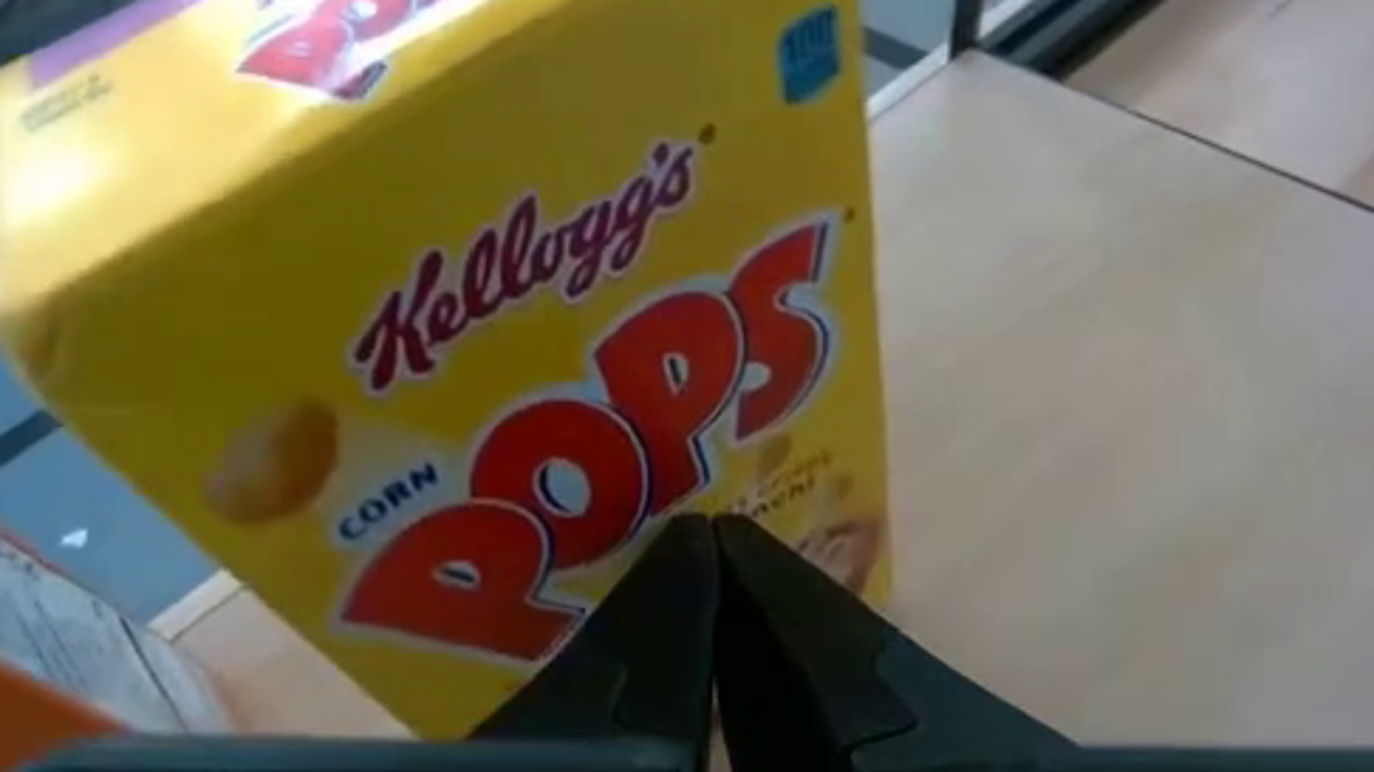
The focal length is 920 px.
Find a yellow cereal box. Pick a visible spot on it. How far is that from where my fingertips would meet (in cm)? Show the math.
Where the fingertips would meet: at (721, 561), depth ≈ 11.0 cm
Yellow cereal box: at (419, 196), depth ≈ 7.0 cm
Ahead = object depth − fingertip depth = 7.0 − 11.0 = -4.0 cm
Right of the fingertips ≈ -2.7 cm
Down from the fingertips ≈ -3.5 cm
Distance = √(ahead² + right² + down²) = √((-4.0)² + (-2.7)² + (-3.5)²) = 6.0 cm
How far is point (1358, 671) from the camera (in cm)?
13.9
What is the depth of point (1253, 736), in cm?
13.7
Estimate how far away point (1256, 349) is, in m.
0.175
